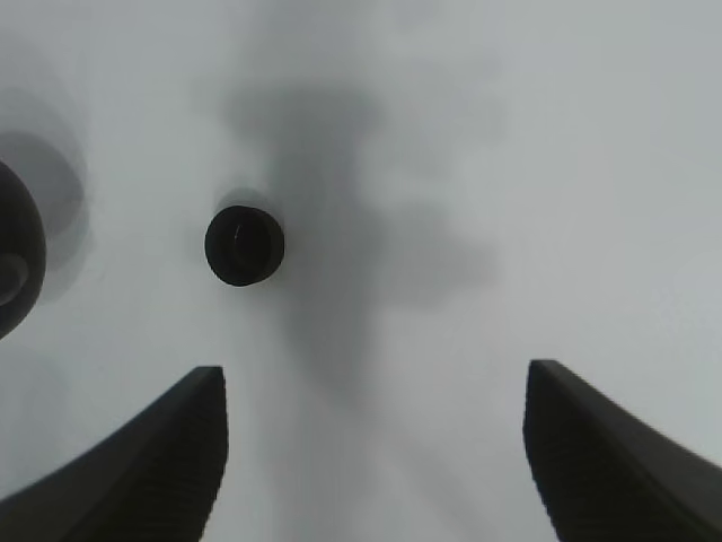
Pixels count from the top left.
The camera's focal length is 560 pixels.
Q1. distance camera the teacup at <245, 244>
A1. Around 31.7 centimeters.

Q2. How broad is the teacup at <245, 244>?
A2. Around 4.6 centimeters.

